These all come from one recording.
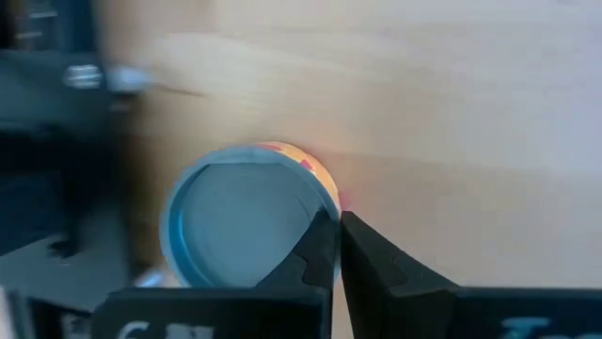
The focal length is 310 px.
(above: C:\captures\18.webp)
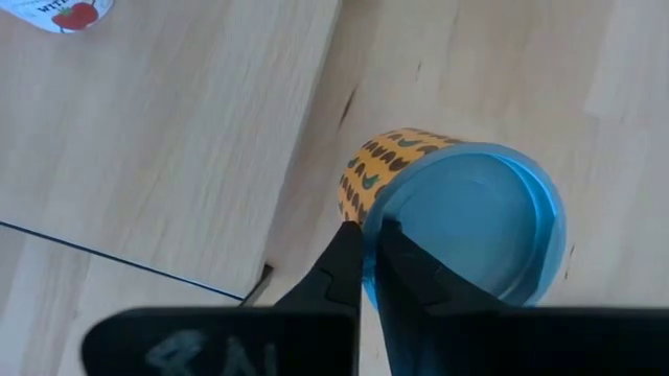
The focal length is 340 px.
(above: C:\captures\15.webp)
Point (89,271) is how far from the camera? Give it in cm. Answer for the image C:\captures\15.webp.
22.2 centimeters

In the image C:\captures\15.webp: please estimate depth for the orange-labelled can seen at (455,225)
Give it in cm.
10.9 centimeters

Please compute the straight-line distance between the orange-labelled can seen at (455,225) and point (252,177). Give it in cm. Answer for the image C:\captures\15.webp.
10.5 centimeters

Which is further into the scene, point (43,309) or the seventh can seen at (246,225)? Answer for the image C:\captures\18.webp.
Point (43,309)

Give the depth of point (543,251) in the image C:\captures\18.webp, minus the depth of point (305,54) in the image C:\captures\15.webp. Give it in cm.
-5.5 centimeters

